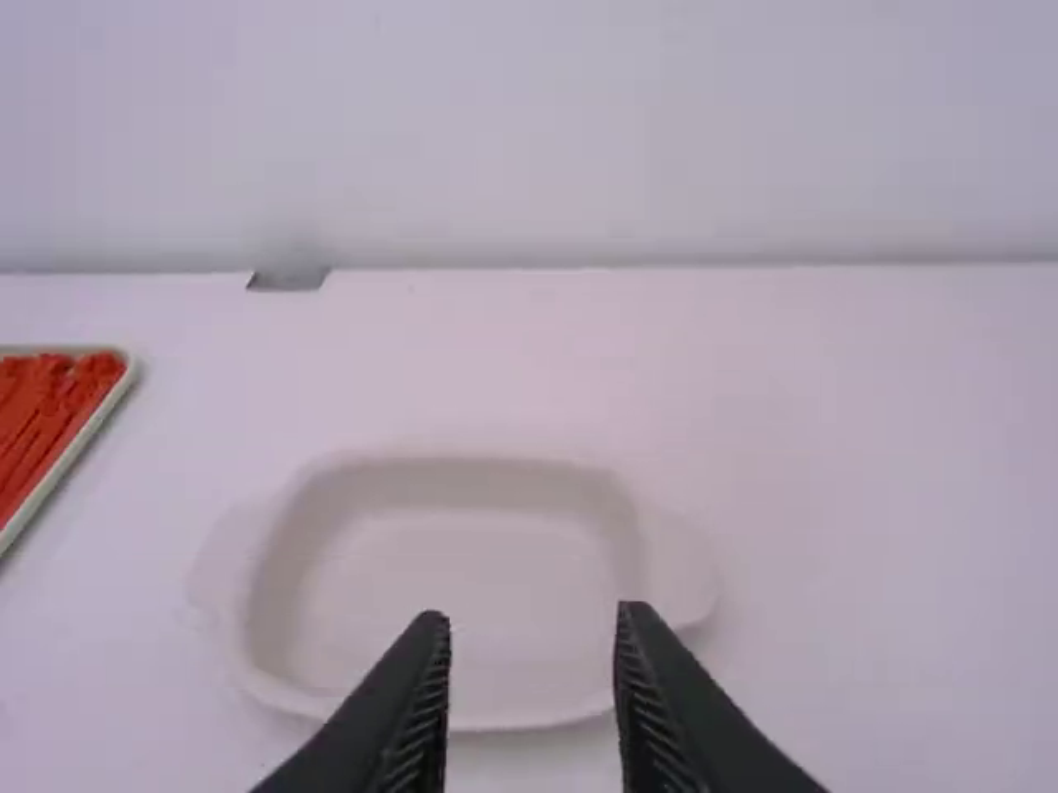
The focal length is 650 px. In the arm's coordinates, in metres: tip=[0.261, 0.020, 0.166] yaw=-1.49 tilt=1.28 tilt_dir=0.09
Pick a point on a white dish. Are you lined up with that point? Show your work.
White dish: pixel (447, 564)
Going straight down, the gripper lands: below the image
Gap right in the image ≈ -0.053 m
Gap up in the image ≈ 0.149 m
Image right, in the arm's axes = (cos(yaw), sin(yaw)) = (cos(-1.49), sin(-1.49)) = (0.081, -0.997)
Image up, in the arm's axes = (-sin(yaw), cos(yaw)) = (0.997, 0.081)
Move = gap right · image right + gap up · image up = -0.053 · (0.081, -0.997) + 0.149 · (0.997, 0.081) = (0.144, 0.065) m
New position = tip + move = (0.261, 0.020) + (0.144, 0.065) = (0.405, 0.085) m
Length of the move = √(0.144² + 0.065²) = 0.158 m
Lined up (within 0.02 m)? 0.158 ≥ 0.02, so no
